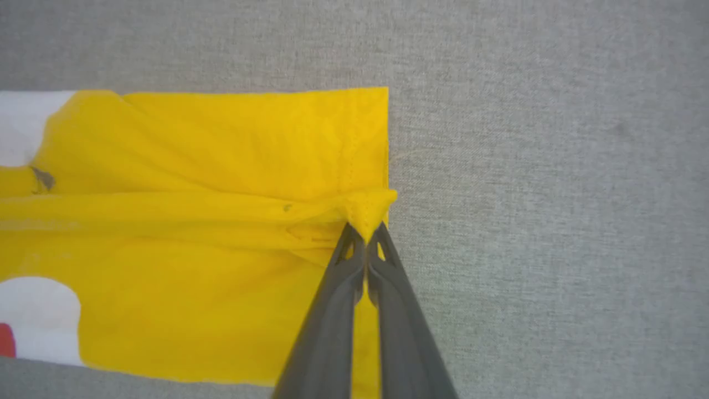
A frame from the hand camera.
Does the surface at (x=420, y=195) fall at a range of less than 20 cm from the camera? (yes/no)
yes
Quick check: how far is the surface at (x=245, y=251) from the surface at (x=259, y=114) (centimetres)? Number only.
5.8
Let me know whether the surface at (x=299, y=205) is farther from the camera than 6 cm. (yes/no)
yes
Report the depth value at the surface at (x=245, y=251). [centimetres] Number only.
11.5
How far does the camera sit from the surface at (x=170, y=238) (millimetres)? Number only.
116
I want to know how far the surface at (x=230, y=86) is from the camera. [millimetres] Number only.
129
